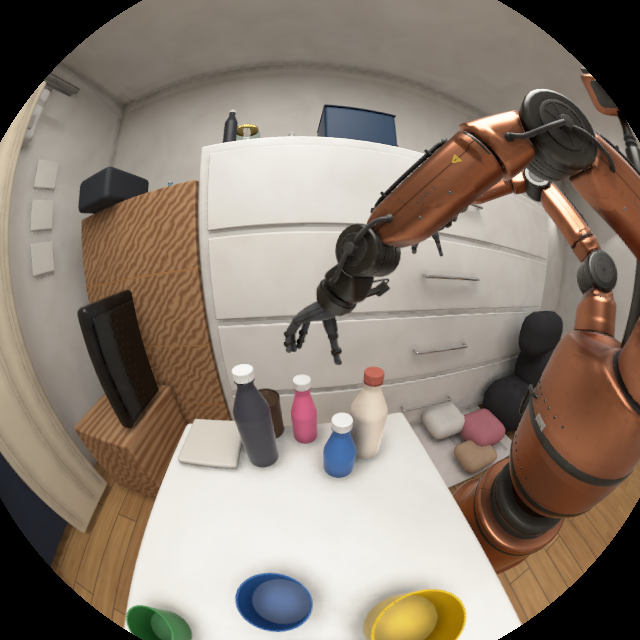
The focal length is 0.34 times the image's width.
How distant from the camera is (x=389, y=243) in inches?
9.48

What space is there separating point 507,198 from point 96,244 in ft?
7.628

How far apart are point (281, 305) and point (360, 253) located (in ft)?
2.276

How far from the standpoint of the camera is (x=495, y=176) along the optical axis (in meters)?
0.140

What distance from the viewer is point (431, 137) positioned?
3.600 feet

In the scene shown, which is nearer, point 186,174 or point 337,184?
point 337,184

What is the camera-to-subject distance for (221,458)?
0.355m

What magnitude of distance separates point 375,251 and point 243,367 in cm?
25.2

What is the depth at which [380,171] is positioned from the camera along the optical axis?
0.771m

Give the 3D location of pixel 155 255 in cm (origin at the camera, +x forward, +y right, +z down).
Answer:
(75.6, -72.6, -28.5)

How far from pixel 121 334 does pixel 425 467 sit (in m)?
1.075

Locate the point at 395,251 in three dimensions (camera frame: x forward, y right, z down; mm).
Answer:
(271, 100, -91)

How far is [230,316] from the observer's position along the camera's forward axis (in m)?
0.900

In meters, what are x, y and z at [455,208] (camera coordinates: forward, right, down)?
(0.183, 0.144, -0.118)

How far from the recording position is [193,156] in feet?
3.242

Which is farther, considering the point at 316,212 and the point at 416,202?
the point at 316,212

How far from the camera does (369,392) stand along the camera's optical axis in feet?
1.138

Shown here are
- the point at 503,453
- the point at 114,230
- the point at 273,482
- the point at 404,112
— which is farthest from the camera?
the point at 404,112

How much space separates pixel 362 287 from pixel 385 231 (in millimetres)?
88

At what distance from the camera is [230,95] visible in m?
0.853

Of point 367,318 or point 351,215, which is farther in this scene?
point 367,318

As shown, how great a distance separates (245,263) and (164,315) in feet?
1.536

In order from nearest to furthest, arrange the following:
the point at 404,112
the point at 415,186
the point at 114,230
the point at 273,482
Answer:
1. the point at 415,186
2. the point at 273,482
3. the point at 114,230
4. the point at 404,112
